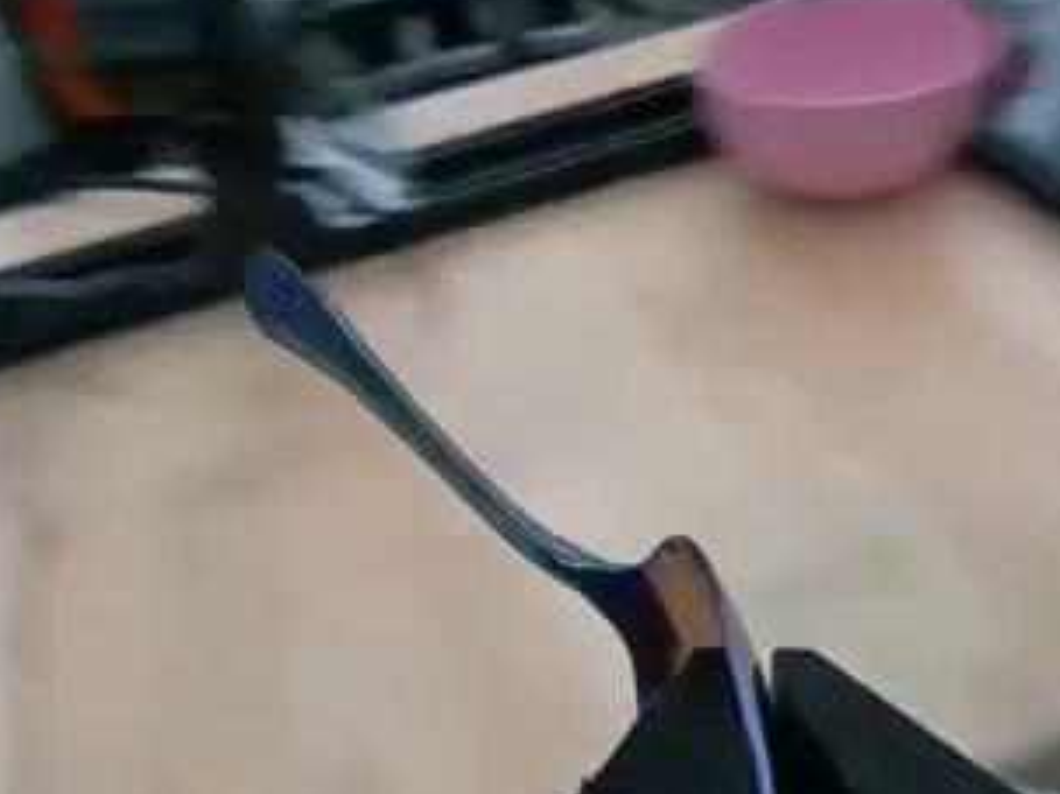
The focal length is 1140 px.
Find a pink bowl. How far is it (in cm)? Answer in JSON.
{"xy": [851, 68], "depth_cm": 62.2}
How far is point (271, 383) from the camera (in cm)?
53.8
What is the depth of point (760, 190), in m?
0.615
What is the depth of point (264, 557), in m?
0.451
